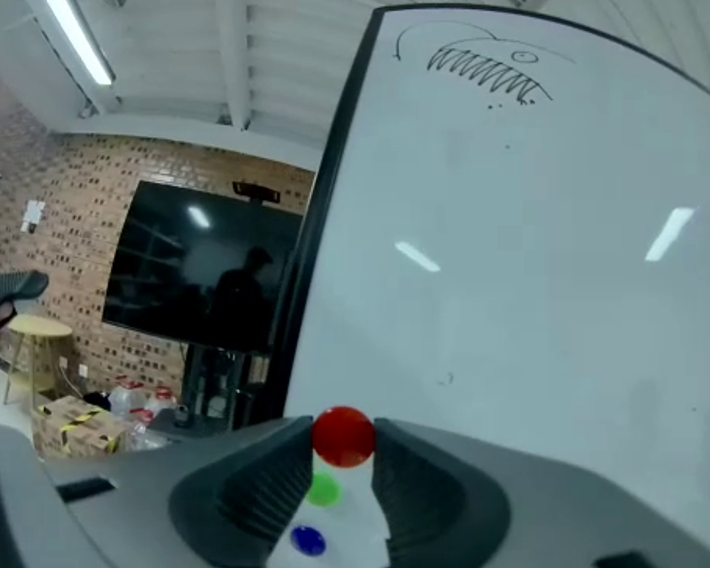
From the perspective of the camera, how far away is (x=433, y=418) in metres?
0.129

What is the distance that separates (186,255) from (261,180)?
3.897 feet

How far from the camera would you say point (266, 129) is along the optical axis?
1962mm

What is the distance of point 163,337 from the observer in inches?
32.69

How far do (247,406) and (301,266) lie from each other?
0.112 metres

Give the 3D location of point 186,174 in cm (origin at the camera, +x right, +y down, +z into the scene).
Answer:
(-138.8, -93.3, 161.1)

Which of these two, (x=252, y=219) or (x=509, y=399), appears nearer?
(x=509, y=399)

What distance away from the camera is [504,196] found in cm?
14.9

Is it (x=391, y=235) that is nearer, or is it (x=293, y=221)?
(x=391, y=235)

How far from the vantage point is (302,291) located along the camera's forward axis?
0.169 metres

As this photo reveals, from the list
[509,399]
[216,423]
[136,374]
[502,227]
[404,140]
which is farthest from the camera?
[136,374]

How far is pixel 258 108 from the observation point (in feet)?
5.906

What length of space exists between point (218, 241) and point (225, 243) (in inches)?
1.45

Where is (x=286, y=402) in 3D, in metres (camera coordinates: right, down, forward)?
(-0.048, 0.085, 0.152)

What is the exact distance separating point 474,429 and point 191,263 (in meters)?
1.118

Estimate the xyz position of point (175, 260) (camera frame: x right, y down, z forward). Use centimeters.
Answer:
(-78.1, -11.1, 87.4)

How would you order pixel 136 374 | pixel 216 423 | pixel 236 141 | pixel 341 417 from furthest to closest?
pixel 236 141 → pixel 136 374 → pixel 216 423 → pixel 341 417

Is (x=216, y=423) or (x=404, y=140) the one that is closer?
(x=404, y=140)

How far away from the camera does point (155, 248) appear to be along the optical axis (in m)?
0.849

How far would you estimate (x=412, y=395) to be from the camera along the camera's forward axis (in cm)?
13.5

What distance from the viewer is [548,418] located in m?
0.111

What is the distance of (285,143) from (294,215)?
1326 millimetres

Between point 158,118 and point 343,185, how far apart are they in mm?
2764
